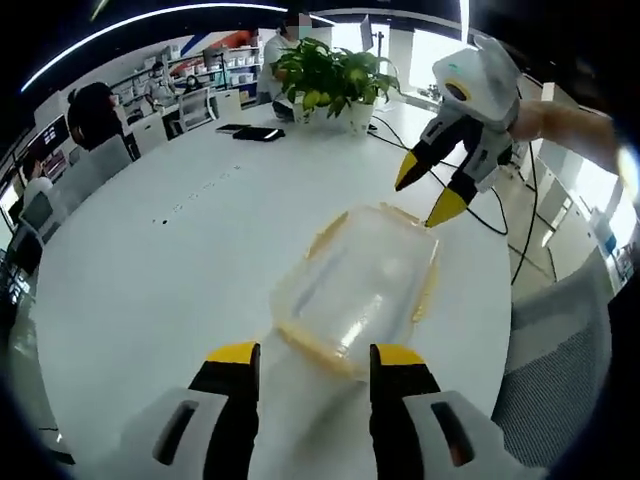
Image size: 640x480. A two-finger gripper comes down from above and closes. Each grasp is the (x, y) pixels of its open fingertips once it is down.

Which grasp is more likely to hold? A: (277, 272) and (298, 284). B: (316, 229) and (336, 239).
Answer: B

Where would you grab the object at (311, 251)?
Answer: [[310, 234], [329, 243]]

